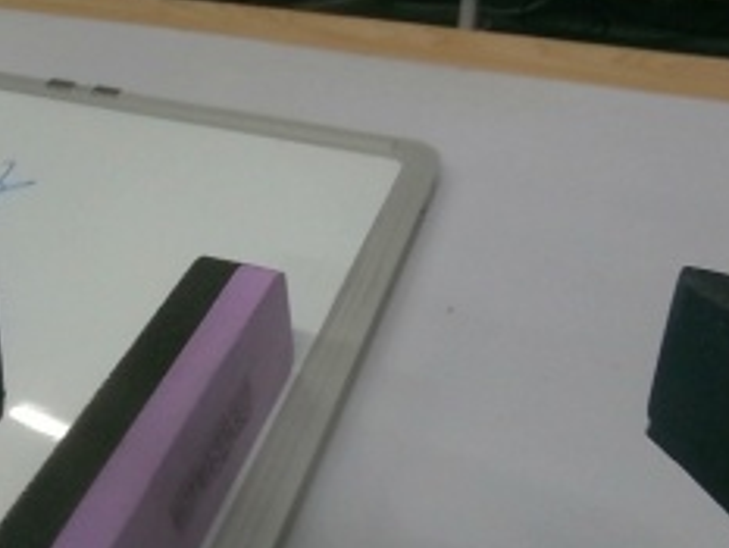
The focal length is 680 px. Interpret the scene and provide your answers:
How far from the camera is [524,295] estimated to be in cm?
28.3

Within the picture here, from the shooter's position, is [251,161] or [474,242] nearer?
[474,242]

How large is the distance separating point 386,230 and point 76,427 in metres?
0.164

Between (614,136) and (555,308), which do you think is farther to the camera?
(614,136)

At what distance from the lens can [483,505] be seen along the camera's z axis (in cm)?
21.8

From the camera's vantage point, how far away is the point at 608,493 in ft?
0.733

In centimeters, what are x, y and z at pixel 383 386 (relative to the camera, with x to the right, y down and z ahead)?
(0.6, 4.0, 24.7)

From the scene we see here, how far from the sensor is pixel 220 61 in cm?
43.3

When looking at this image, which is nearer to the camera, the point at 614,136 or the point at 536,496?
the point at 536,496

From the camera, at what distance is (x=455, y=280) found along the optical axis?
0.288 m

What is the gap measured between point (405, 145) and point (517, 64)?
0.537 feet

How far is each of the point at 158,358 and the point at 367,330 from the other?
9.2cm

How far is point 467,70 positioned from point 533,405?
24.6 cm

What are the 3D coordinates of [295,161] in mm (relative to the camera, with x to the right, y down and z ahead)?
(-35, -56, 336)

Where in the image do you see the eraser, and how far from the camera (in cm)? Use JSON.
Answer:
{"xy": [170, 449], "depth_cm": 17.0}

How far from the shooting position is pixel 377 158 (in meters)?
0.339

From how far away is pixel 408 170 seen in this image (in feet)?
1.087

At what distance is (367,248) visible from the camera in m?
0.291
